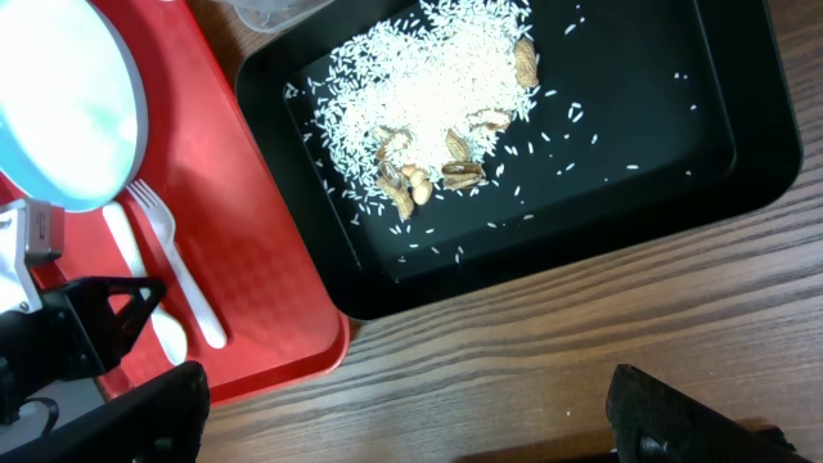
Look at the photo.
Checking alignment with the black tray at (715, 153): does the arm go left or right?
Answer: right
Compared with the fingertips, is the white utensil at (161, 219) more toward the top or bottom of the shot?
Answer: top
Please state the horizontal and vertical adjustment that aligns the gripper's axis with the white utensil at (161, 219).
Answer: left: 20.9 cm, down: 6.5 cm
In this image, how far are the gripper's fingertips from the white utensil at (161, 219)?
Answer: roughly 33.0 cm
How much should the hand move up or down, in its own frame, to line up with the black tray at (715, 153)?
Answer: up: 1.4 cm
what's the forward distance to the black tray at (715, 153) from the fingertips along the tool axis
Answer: roughly 16.0 cm
